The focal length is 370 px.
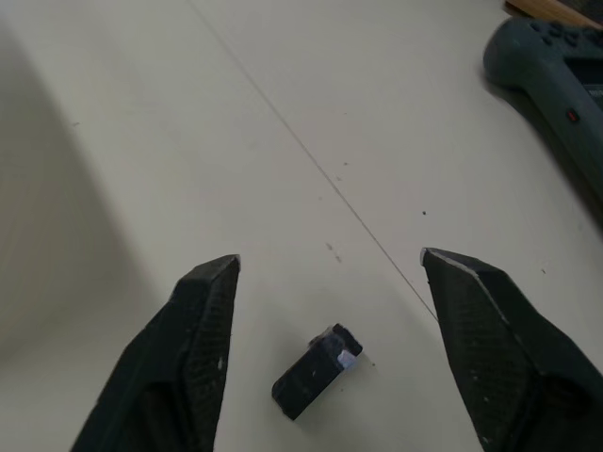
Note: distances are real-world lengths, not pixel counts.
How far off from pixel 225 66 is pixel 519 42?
19.1 centimetres

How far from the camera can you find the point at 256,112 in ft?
0.72

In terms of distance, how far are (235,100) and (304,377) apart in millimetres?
158

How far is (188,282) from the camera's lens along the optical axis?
0.250 feet

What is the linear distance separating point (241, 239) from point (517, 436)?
13.6cm

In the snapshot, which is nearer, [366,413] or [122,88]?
[366,413]

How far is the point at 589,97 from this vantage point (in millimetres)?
226

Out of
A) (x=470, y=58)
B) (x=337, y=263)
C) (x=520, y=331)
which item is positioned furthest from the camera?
(x=470, y=58)

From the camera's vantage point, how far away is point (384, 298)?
178mm

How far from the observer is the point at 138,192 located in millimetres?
180

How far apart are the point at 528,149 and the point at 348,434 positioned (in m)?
0.21

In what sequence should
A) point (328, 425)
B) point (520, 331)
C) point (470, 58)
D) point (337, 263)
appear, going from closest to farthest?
point (520, 331) < point (328, 425) < point (337, 263) < point (470, 58)

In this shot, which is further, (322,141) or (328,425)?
(322,141)

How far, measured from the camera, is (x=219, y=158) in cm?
19.9

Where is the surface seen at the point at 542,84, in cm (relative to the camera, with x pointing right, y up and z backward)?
(15.6, 9.1, -23.4)

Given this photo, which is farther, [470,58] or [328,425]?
[470,58]

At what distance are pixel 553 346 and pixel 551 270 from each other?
177mm

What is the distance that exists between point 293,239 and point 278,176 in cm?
3.8

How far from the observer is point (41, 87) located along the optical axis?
0.20 metres

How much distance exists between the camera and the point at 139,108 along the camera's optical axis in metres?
0.20

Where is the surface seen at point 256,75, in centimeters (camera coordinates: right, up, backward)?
(-2.5, 9.4, -23.1)

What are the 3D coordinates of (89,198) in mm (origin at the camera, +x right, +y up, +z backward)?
(-98, 13, -174)

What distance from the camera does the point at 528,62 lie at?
23.8 centimetres
